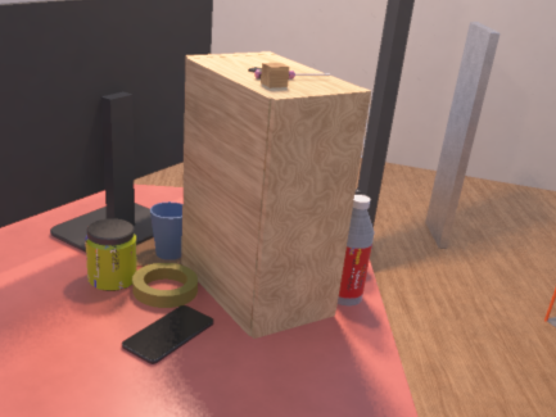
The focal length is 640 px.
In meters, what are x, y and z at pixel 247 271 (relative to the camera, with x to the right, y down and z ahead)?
(-0.048, 0.097, 0.970)

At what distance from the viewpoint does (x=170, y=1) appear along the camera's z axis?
1.240m

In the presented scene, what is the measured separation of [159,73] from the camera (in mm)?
1272

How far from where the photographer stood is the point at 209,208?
104.8 cm

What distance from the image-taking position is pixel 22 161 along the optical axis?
3.458ft

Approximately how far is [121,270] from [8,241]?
0.297 metres

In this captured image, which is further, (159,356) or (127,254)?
(127,254)

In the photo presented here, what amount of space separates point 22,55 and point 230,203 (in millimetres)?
403

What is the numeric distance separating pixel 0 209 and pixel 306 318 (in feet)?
1.777

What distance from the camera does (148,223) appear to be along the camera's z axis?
4.295 ft

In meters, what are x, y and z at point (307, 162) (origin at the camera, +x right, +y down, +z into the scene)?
(0.041, -0.064, 0.910)

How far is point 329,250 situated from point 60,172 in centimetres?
50.4

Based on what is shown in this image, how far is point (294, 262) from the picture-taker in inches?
38.37

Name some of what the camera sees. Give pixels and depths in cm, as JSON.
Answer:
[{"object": "phone", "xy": [167, 334], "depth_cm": 97.1}, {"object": "monitor", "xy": [77, 100], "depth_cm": 111.8}, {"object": "bottle", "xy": [356, 253], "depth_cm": 107.0}]

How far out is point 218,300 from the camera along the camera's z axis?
1074 millimetres

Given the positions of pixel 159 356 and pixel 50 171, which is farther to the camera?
pixel 50 171

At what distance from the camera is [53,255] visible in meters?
1.176
